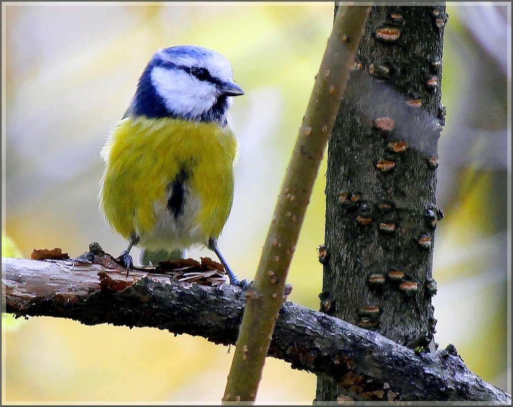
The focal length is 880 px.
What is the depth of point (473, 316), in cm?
47.5
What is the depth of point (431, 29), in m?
0.348
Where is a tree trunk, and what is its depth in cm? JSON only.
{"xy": [387, 181], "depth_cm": 34.8}
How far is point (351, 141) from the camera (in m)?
0.351
